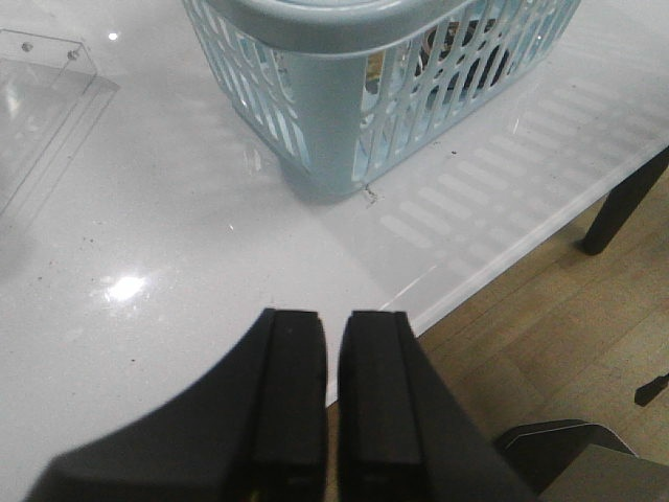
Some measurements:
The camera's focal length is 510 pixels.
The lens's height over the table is thirty-two centimetres.
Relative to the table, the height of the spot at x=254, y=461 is twenty-four centimetres.
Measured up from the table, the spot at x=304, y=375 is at twenty-three centimetres.
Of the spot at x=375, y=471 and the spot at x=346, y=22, the spot at x=375, y=471 is higher.
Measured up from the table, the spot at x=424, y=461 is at twenty-four centimetres.
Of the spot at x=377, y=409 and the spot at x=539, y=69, the spot at x=377, y=409 is higher.
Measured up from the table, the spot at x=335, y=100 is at twelve centimetres.
